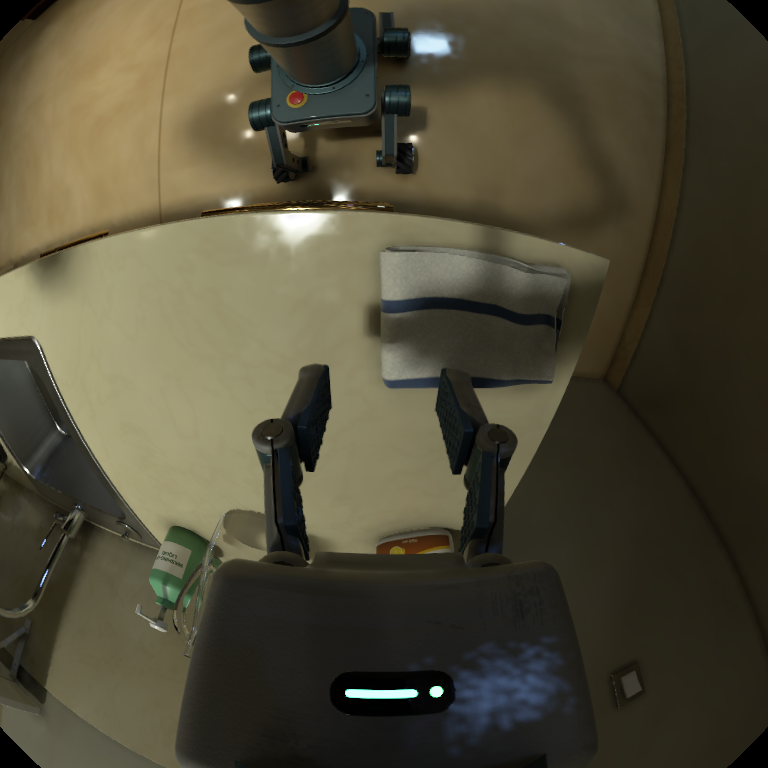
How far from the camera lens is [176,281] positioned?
0.195 meters

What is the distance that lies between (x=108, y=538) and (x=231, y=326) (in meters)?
0.732

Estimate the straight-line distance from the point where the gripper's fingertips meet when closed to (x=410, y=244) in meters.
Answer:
0.114

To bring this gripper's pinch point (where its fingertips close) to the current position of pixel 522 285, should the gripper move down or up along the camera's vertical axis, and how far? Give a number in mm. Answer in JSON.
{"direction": "up", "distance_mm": 76}

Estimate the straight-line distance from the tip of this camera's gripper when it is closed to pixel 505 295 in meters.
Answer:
0.127

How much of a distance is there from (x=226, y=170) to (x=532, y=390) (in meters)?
1.189

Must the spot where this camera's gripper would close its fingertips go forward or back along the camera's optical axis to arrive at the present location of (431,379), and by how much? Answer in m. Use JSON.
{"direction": "forward", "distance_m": 0.091}

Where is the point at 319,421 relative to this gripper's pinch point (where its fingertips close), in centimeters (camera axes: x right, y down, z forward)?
(-2.6, 0.6, -1.5)

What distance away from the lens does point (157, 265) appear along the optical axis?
18.6 centimetres

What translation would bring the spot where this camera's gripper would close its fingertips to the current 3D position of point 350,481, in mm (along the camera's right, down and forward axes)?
(-36, 95, 183)

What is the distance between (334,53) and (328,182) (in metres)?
0.597

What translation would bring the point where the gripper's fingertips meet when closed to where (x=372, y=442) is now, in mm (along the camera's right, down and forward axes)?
(-11, 46, 150)

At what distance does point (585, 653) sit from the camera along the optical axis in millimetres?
366

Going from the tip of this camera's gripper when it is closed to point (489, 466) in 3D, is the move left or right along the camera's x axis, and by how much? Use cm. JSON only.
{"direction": "right", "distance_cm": 3.3}

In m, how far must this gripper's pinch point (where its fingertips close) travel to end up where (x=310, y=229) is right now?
0.128

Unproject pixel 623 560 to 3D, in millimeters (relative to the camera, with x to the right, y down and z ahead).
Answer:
(620, 457, 541)

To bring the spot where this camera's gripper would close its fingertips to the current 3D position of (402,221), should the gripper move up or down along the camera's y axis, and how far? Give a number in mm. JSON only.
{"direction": "up", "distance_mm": 113}

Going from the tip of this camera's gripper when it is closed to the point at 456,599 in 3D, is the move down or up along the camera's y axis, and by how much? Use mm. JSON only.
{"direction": "down", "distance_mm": 29}

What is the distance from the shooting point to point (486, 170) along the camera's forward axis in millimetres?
854

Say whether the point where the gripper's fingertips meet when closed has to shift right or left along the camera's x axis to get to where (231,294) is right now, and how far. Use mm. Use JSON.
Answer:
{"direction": "left", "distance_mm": 113}
